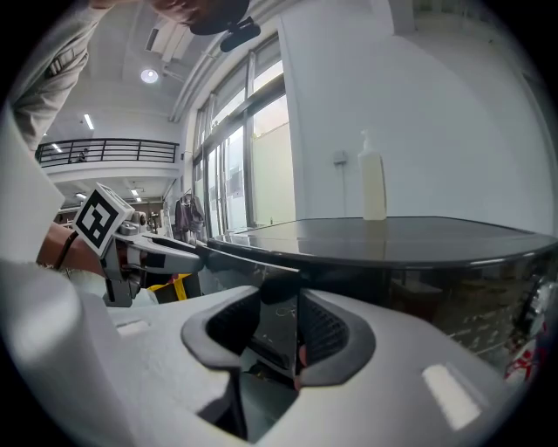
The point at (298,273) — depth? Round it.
10 cm
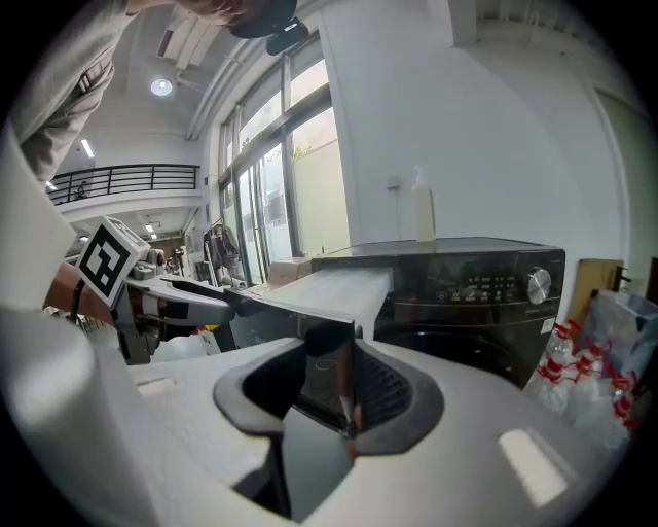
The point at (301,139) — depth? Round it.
168 cm
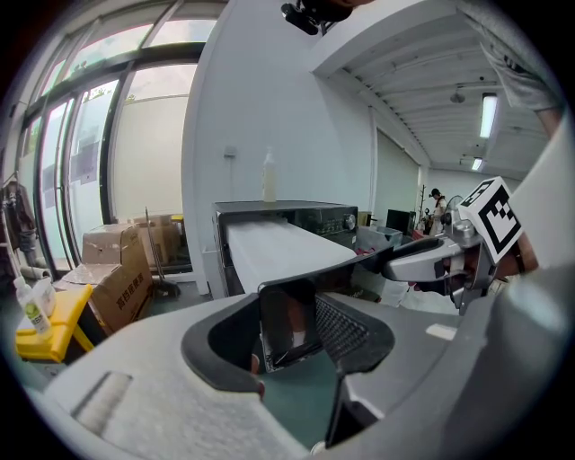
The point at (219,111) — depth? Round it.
81 cm
